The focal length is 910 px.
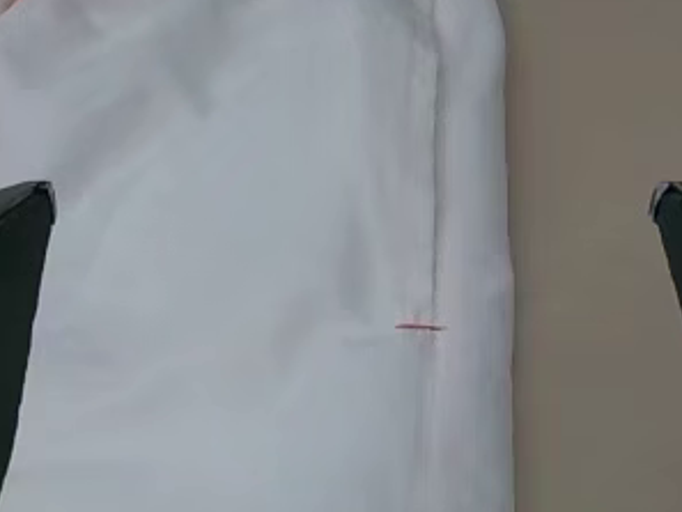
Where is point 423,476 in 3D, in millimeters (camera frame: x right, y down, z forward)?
(19, 52, 225)

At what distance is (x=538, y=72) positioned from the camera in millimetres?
301

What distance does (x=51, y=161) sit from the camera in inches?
12.31

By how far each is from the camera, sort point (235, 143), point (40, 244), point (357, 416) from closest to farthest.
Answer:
1. point (40, 244)
2. point (357, 416)
3. point (235, 143)

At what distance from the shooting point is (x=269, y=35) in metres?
0.34

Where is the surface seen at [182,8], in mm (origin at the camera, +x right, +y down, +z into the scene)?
(-63, -99, 348)

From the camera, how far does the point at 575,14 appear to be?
31.3 cm

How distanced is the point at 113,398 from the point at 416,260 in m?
0.10

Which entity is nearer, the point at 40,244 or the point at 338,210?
the point at 40,244

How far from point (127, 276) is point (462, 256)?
4.11 inches

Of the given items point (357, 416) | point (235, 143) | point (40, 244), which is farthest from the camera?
point (235, 143)

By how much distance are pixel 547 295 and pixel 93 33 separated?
0.20 m

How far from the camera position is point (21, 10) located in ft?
1.08

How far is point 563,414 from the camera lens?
229 mm

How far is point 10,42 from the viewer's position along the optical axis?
32.7cm

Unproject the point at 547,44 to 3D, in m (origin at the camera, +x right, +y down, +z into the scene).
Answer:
(0.070, -0.073, 0.308)

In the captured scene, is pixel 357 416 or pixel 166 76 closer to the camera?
pixel 357 416

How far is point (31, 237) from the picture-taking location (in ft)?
0.31

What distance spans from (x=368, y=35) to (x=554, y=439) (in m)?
0.16

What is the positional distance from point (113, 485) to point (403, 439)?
0.256ft

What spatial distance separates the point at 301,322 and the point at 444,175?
2.46 inches

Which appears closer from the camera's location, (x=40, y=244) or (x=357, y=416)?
(x=40, y=244)

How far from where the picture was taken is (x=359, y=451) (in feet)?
0.76
